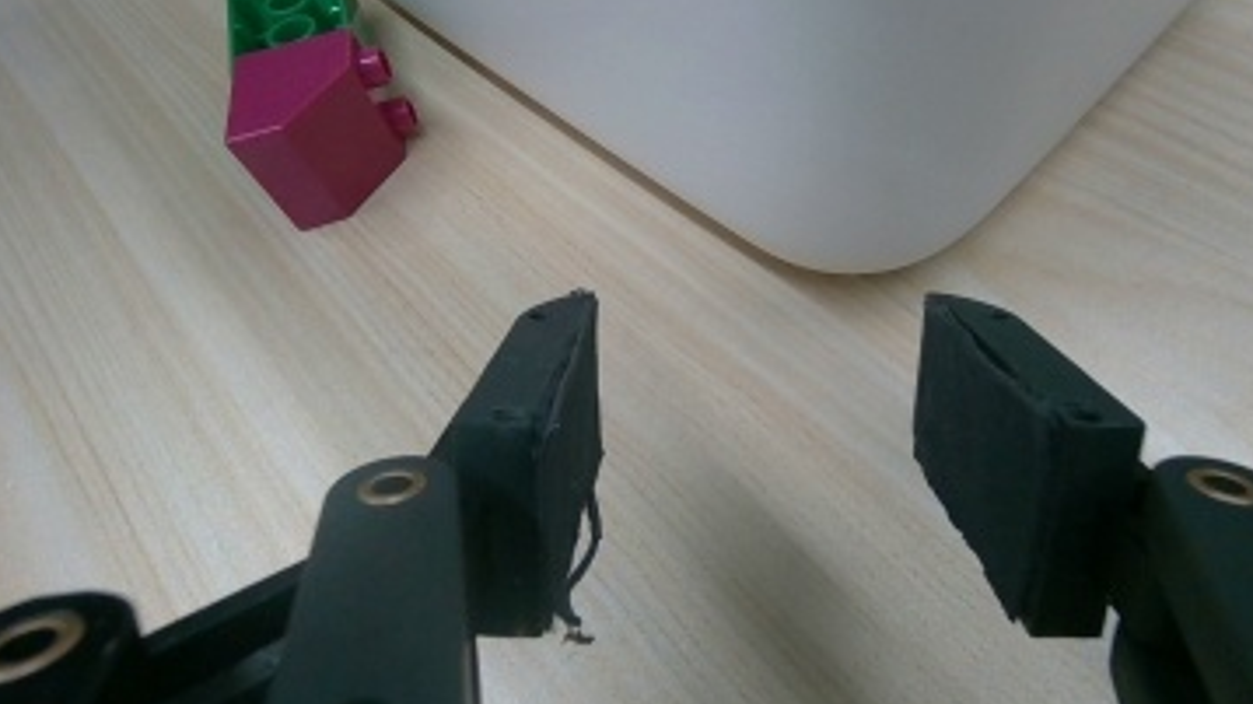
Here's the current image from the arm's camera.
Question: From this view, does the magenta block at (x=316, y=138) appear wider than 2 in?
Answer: No.

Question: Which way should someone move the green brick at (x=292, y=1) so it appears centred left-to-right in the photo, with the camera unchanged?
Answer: Right.

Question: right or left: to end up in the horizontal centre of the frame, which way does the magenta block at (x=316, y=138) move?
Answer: Right.

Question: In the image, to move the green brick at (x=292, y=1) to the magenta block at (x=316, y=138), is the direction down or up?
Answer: Down.

